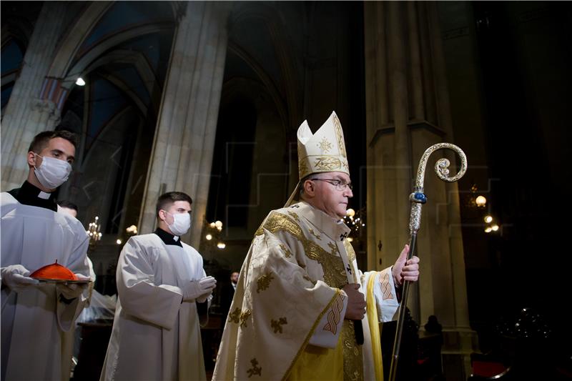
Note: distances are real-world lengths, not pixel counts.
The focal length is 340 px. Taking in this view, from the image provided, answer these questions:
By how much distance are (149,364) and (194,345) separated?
13.5 inches

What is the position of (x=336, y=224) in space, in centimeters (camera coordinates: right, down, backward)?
(28, 18, -186)

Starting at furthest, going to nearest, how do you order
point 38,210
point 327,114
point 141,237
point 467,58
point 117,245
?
point 117,245 > point 327,114 > point 467,58 > point 141,237 > point 38,210

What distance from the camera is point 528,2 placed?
9484mm

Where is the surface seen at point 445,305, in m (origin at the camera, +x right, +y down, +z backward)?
(2.06, 1.49, -4.38)

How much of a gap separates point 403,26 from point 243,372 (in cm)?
614

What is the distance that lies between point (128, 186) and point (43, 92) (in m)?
5.91

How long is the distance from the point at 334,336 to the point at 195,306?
157 cm

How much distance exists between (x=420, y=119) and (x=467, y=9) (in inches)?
289

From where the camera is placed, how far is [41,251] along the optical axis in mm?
2062

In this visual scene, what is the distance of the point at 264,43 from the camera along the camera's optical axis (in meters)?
14.8

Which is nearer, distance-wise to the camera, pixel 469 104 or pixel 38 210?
pixel 38 210

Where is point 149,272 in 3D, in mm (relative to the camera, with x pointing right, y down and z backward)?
(-1021, 613, -2533)

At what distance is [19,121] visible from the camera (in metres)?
10.6

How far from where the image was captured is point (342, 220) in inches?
77.2

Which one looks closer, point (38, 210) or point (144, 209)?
point (38, 210)

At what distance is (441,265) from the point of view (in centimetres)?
446

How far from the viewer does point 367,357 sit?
1.71 metres

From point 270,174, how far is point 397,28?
996 cm

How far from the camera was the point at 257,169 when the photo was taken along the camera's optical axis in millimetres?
15703

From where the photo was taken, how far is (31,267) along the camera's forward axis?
202cm

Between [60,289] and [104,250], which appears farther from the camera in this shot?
[104,250]

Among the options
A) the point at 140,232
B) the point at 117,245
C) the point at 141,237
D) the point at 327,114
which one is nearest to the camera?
the point at 141,237
